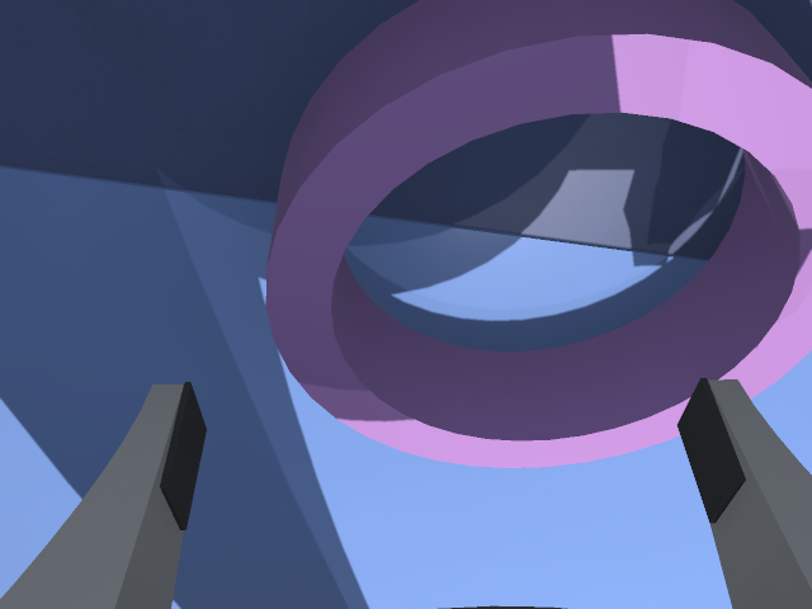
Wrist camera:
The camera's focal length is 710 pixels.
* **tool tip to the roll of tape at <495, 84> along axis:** 0.6 cm
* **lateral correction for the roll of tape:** right: 0.4 cm
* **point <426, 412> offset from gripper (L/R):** left: 0.3 cm
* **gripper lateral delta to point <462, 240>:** right: 0.4 cm
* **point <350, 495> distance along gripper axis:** 2.8 cm
